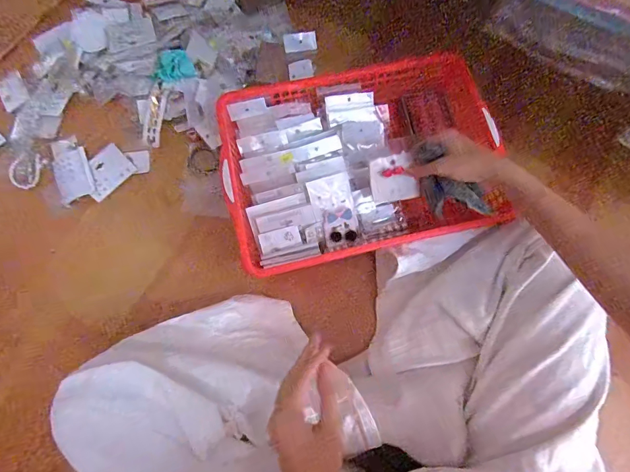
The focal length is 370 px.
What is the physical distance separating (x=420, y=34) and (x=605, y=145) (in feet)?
1.03

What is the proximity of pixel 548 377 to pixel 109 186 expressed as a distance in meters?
0.70

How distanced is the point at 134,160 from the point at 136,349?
0.35m

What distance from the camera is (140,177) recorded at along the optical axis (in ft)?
2.15

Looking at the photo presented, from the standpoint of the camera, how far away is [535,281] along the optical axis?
451mm

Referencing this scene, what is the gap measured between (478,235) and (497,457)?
0.872 ft

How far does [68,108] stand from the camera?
0.67 meters

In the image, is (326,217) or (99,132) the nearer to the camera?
(326,217)

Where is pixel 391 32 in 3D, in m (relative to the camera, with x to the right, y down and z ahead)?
(0.128, -0.337, 0.614)

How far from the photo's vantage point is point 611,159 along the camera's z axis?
46.3 centimetres

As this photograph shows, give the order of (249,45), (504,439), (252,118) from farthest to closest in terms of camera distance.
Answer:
(249,45), (252,118), (504,439)

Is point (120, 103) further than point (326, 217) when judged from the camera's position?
Yes

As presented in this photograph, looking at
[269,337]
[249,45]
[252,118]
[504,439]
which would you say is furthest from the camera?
[249,45]

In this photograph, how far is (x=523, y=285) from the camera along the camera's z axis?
459 mm

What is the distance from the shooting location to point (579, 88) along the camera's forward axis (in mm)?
439

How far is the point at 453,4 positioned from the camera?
0.53 m

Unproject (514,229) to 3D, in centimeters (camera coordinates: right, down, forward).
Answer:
(25.7, -0.9, 46.6)

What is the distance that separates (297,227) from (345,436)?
0.28 metres

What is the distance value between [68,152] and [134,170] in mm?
109

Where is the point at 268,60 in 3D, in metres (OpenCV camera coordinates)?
(-0.083, -0.319, 0.687)

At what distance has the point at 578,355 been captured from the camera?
1.408ft

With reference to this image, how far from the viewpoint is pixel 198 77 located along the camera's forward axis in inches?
25.84
